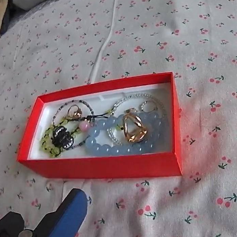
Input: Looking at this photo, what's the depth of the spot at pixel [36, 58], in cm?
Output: 45.7
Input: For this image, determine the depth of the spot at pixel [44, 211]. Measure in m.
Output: 0.239
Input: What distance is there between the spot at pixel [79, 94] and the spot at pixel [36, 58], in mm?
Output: 270
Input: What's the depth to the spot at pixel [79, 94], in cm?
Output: 26.1
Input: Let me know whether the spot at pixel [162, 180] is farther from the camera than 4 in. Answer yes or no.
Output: yes
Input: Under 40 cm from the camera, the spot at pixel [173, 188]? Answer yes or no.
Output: yes
